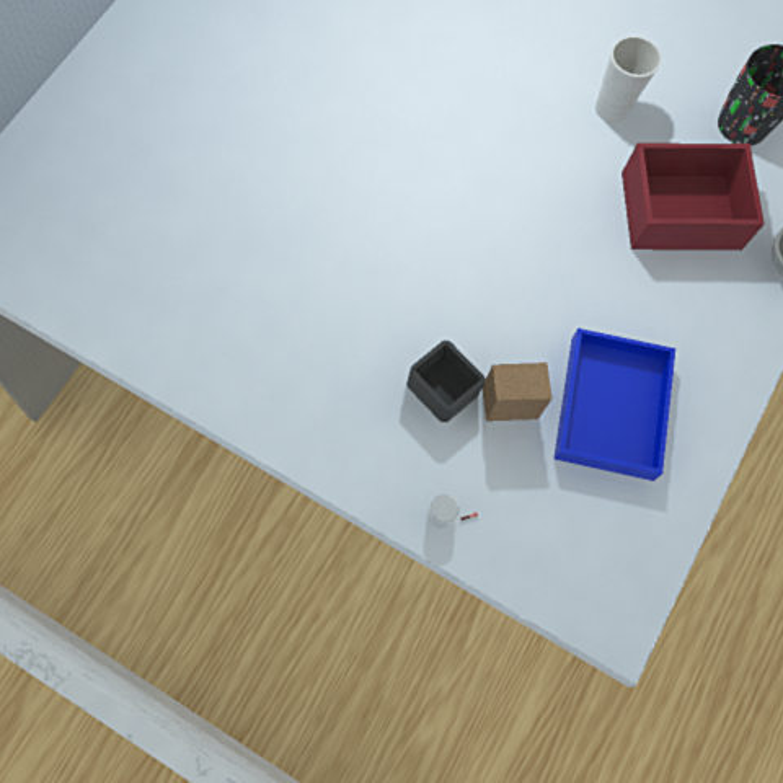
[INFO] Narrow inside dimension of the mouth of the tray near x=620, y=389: 112 mm
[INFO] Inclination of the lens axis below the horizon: 69 deg
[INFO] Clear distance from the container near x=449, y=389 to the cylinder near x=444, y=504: 101 mm
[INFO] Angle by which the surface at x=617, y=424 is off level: 0 deg
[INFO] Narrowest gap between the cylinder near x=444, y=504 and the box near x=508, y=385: 117 mm
